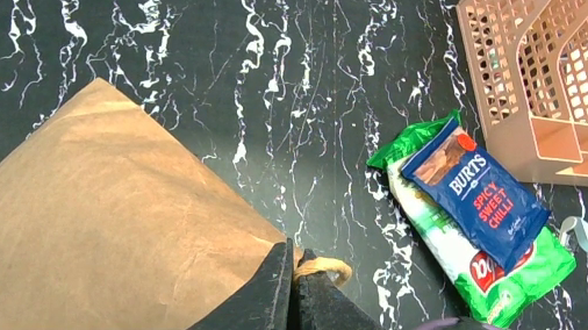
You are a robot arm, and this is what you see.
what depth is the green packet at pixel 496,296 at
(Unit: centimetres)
58.6 cm
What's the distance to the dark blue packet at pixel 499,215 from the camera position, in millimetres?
618 mm
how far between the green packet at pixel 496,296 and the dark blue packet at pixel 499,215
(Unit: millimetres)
110 mm
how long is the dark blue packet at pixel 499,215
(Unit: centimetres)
19.9 cm
